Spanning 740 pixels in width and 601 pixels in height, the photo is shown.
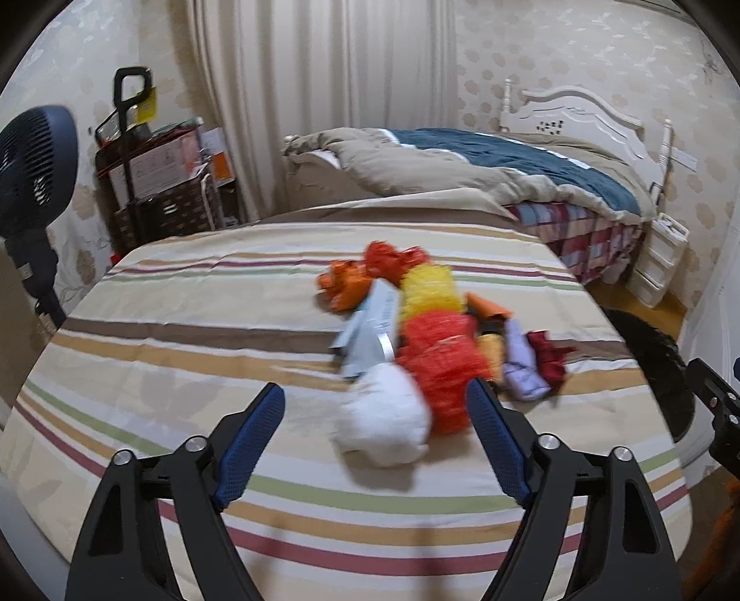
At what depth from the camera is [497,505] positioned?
0.131 meters

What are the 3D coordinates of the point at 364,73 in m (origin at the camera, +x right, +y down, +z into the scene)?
(-0.040, -1.652, 1.618)

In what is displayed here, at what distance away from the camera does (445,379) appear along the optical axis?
6.11 inches

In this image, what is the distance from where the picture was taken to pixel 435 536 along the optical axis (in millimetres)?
120

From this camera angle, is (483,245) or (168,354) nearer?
(168,354)

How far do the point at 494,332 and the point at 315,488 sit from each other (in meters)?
0.182

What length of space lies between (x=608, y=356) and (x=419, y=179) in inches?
19.39

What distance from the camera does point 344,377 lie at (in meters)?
0.216

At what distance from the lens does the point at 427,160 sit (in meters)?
0.623

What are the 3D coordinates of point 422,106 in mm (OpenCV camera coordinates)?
(437, -1640, 1998)

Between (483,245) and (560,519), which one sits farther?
(483,245)

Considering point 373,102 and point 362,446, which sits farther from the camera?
point 373,102

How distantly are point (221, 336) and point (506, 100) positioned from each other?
292.8 cm

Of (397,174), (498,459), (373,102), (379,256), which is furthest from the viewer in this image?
(373,102)

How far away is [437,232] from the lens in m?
0.413

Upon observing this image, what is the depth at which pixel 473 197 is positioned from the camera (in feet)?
1.444

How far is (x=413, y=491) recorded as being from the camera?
145 mm

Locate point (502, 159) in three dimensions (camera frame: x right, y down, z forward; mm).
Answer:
(384, -414, 705)

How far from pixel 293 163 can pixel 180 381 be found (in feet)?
5.086

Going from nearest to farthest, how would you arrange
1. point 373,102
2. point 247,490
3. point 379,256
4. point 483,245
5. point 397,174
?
point 247,490 < point 379,256 < point 483,245 < point 397,174 < point 373,102

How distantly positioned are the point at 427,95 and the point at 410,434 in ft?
8.555

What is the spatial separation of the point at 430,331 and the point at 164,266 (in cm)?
41.9

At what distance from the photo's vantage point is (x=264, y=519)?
0.417ft
